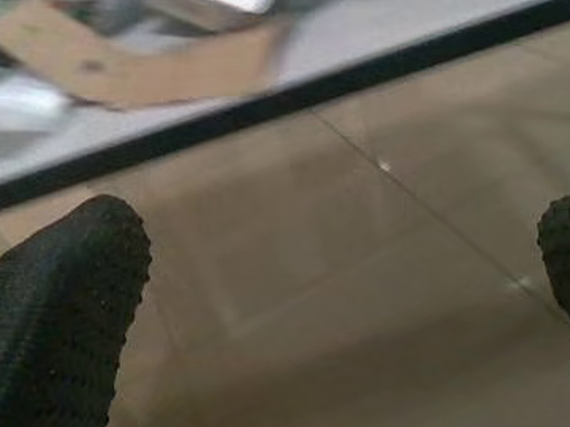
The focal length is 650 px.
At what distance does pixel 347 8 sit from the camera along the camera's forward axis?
326mm

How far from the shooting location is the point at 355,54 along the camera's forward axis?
285 mm

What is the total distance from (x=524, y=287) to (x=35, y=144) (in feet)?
2.852

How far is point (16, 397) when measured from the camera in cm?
6.4

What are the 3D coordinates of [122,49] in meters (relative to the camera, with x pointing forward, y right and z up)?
(0.362, -0.092, 0.093)

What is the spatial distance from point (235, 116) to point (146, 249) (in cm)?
19.2

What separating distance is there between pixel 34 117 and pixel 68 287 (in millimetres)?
260

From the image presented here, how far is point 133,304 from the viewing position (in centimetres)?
9.8

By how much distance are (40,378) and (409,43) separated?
0.804ft

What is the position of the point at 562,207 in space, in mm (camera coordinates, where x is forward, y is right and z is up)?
(97, 42, 1)

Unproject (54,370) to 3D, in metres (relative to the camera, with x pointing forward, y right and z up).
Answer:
(0.071, -0.025, -0.017)

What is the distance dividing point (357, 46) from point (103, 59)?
14.5cm

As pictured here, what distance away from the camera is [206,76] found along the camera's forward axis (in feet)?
1.006

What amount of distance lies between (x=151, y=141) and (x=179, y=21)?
0.116 meters

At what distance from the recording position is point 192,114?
0.287 meters

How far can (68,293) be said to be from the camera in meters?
0.075

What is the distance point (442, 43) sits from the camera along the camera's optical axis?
0.923ft

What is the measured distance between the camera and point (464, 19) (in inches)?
11.07
